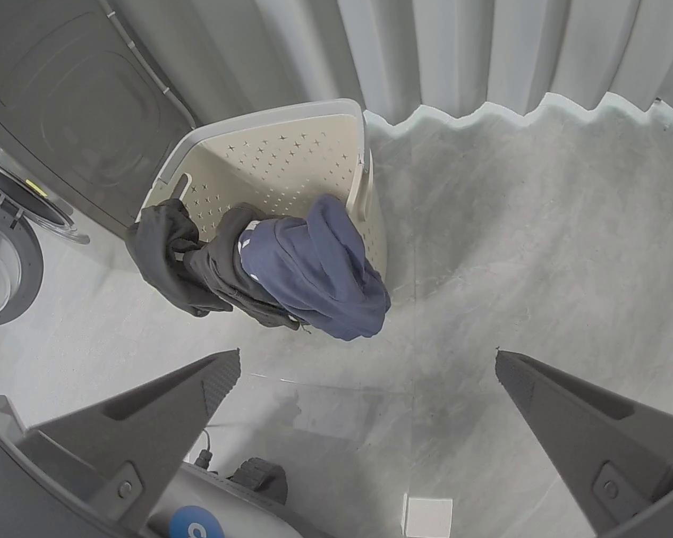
Camera-wise, point (x=322, y=123) or point (x=534, y=126), which is closer?

point (x=322, y=123)

Camera-wise, point (x=452, y=187) or point (x=502, y=300), which is closer?

point (x=502, y=300)

How far back from the lens is point (x=147, y=145) in centimeters?

about 57.6 centimeters

Depth reading at point (x=176, y=63) in centimeters?

about 60.1 centimeters

